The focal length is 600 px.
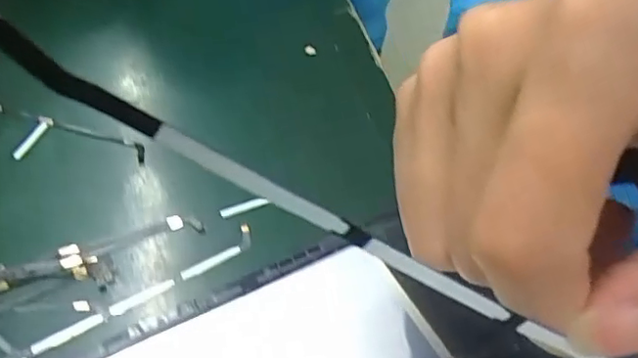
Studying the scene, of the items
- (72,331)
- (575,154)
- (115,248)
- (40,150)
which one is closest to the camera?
(575,154)

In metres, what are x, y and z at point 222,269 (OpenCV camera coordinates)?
(-0.048, 0.045, 0.298)

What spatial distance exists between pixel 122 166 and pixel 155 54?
0.330 m

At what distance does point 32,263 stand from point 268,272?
0.146 m

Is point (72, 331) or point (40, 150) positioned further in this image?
point (40, 150)

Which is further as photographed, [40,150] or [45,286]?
[40,150]

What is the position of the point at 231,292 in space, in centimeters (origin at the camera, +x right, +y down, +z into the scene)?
(-2.9, 3.8, 20.1)

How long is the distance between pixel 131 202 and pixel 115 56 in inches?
13.46

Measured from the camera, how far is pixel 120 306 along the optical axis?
279 mm

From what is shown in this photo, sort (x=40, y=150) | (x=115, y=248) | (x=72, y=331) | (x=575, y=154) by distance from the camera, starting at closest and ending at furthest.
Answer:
(x=575, y=154) → (x=72, y=331) → (x=115, y=248) → (x=40, y=150)

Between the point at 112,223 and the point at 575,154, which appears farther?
the point at 112,223

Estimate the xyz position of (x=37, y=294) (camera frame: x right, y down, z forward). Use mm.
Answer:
(-133, 55, 279)

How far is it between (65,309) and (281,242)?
10.9 cm

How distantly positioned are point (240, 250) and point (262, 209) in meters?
0.029

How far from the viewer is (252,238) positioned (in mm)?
312

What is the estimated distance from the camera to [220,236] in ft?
1.015

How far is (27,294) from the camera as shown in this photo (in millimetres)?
278

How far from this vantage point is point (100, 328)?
0.274 metres

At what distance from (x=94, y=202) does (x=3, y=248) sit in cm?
4.9

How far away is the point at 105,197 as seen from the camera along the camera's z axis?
317mm

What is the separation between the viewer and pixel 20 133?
33.9 cm

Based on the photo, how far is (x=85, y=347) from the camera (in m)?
0.268

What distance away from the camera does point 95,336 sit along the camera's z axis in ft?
0.889
